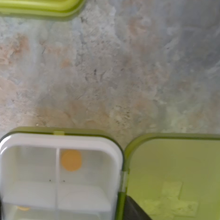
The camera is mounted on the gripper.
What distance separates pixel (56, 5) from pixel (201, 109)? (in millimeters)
121 mm.
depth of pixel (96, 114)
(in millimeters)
123 mm.
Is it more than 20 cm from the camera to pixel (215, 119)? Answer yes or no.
No.
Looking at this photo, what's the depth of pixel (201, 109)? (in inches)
5.6 in.
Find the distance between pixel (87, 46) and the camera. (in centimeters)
11.4 cm.
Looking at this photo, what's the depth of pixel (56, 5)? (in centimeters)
8.7 cm.
